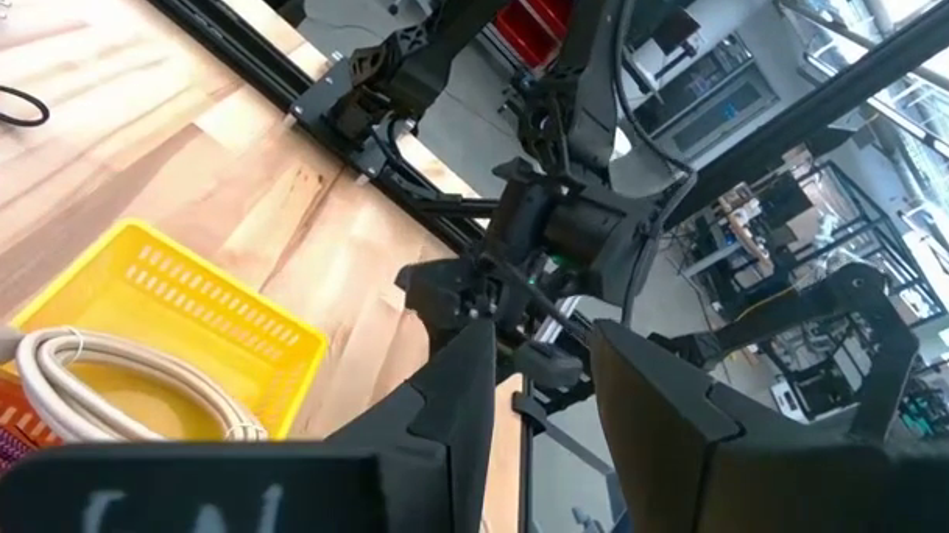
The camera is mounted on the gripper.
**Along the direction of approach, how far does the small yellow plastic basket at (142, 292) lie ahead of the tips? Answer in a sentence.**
Counting only the direction the gripper points, the small yellow plastic basket at (142, 292) is ahead of the jaw tips by 22.3 centimeters.

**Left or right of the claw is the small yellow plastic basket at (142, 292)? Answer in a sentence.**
To line up with the small yellow plastic basket at (142, 292), the gripper must shift left.

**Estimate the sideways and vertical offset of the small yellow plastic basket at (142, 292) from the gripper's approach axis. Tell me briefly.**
It's 26.2 centimeters left and 8.7 centimeters down.

